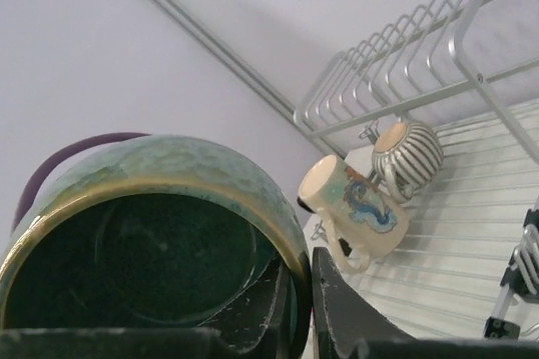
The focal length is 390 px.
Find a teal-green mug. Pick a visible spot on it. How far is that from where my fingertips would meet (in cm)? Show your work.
Where the fingertips would meet: at (302, 256), depth: about 14.9 cm
Teal-green mug: at (153, 232), depth: about 16.4 cm
Forward = object depth - fingertip depth = 16.4 - 14.9 = 1.5 cm
Right of the fingertips: about -6.3 cm
Down from the fingertips: about -0.8 cm
Total distance = sqrt(forward^2 + right^2 + down^2) = sqrt(1.5^2 + (-6.3)^2 + (-0.8)^2) = 6.5 cm
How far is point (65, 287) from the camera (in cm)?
14.0
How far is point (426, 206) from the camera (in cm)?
61.8
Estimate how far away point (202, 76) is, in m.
0.873
